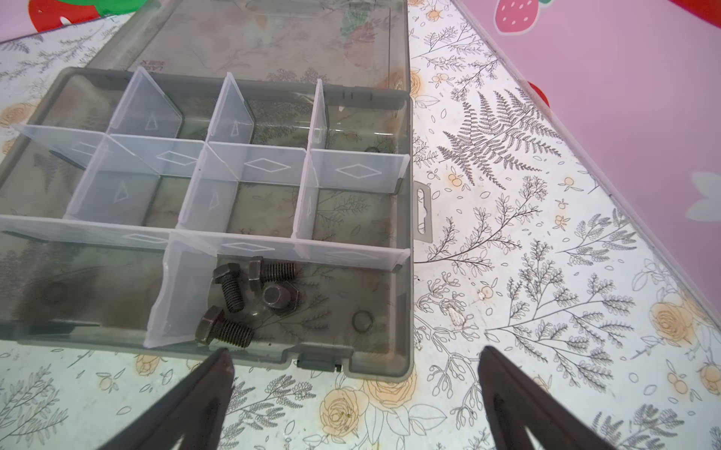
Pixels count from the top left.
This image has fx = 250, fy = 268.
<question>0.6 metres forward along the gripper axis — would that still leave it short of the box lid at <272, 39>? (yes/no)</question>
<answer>no</answer>
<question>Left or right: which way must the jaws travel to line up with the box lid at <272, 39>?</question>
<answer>left</answer>
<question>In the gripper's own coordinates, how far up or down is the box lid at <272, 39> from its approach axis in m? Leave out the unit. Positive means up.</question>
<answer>0.133</answer>
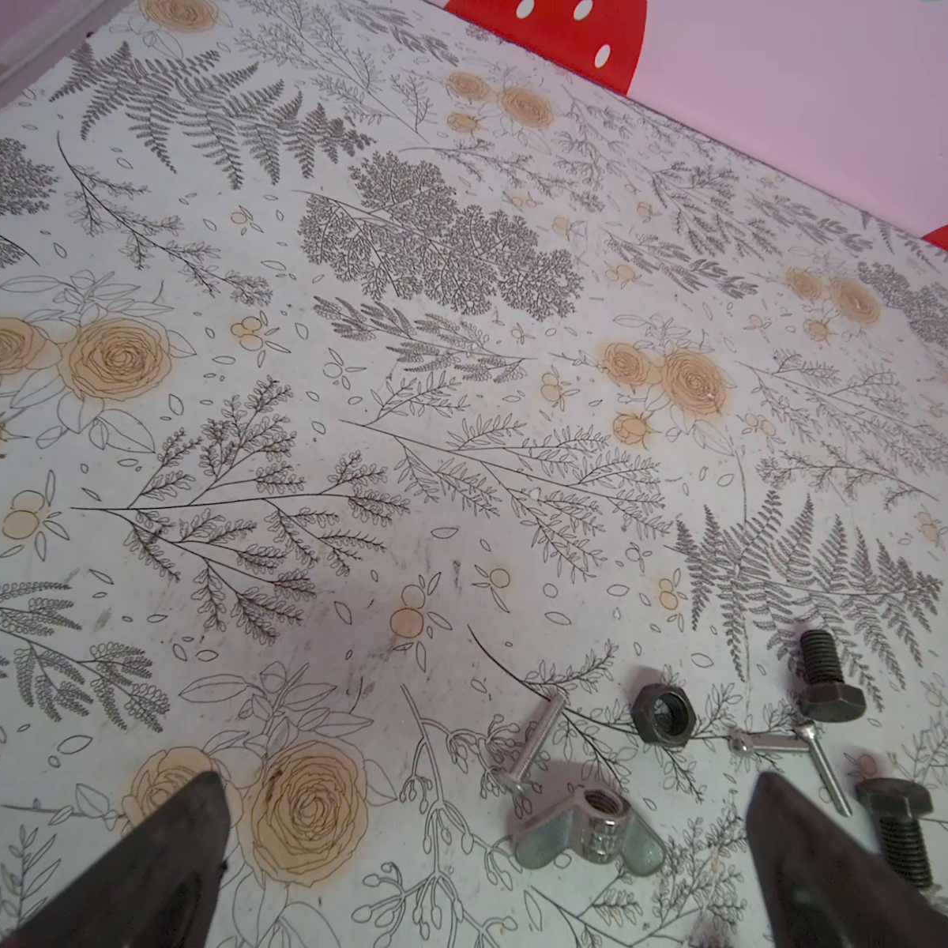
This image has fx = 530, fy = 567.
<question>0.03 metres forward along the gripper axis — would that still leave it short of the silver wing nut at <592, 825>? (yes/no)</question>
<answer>yes</answer>
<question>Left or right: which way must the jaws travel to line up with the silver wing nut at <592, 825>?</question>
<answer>right</answer>
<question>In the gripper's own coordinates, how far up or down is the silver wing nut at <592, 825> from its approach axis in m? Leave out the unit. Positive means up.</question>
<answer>-0.086</answer>
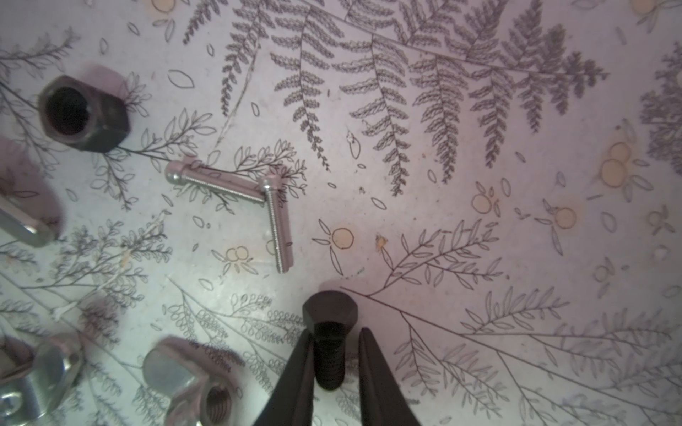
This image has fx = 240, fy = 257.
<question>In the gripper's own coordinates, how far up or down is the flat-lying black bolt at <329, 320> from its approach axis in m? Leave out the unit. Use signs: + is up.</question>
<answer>0.016</answer>
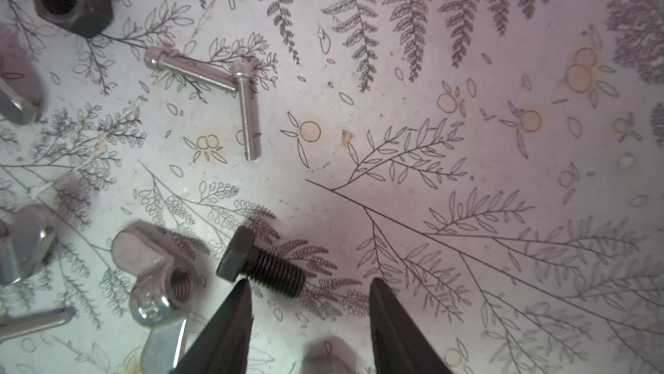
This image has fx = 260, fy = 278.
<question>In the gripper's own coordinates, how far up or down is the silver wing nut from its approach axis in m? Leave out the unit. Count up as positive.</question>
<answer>0.005</answer>
